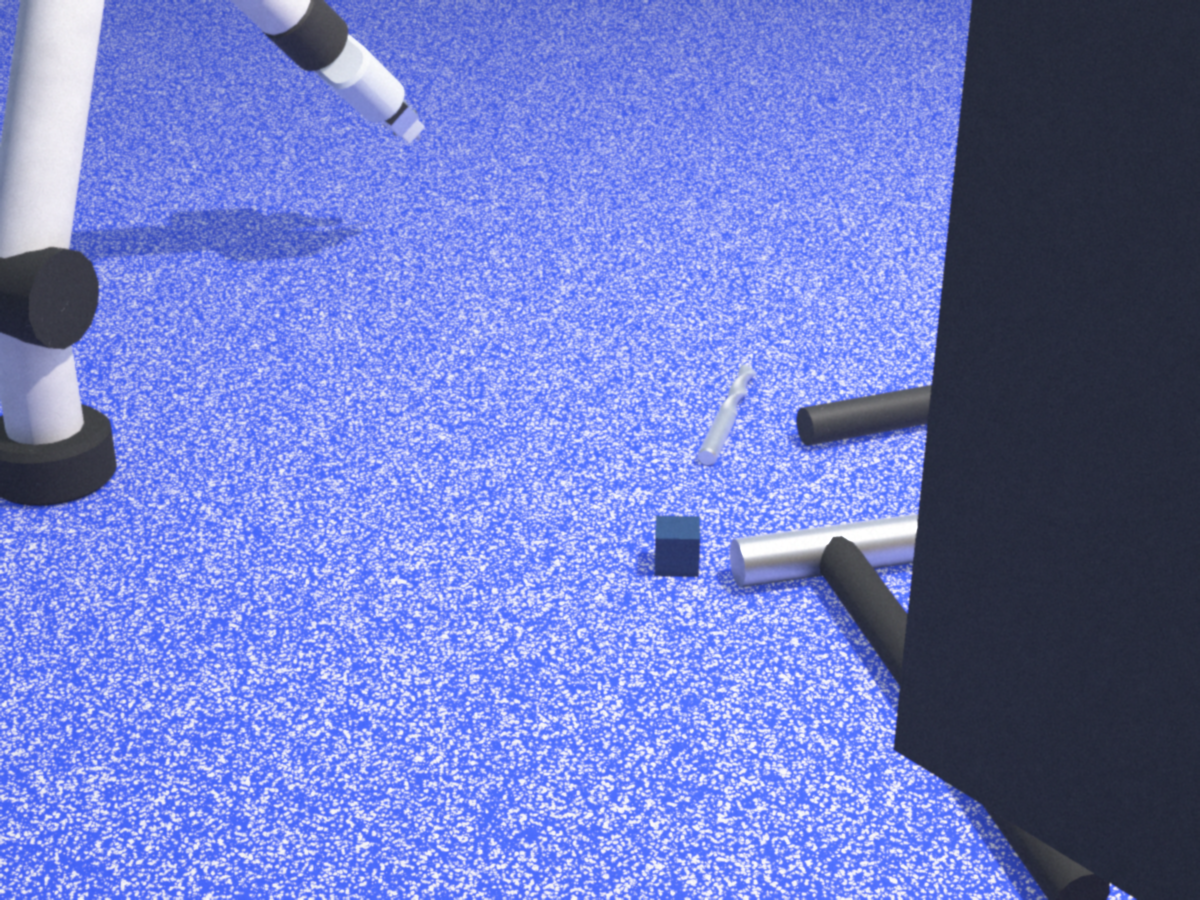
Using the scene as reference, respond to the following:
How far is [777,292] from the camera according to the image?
1309mm

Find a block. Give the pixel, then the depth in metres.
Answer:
(677, 546), 0.949 metres

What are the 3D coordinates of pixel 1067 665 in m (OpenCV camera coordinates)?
(0.162, 0.075, 0.601)

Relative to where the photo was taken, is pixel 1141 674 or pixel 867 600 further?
pixel 867 600

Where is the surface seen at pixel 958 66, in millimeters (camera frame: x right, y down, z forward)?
(381, -407, 1847)

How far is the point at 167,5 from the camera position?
2.063 meters

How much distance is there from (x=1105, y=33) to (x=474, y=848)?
0.439m

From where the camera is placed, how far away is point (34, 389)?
3.286 feet

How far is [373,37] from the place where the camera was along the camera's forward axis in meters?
1.940

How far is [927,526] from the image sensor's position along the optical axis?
63.2 centimetres

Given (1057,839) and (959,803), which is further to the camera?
(959,803)

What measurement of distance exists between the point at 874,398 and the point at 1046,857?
1.382ft

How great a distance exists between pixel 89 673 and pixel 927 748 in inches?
17.17

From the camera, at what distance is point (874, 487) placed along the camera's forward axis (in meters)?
1.047

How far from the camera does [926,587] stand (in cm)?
64.2

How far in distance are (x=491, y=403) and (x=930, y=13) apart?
3.671 ft

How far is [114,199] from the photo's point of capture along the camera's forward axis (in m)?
1.481

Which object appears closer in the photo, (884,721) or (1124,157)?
(1124,157)
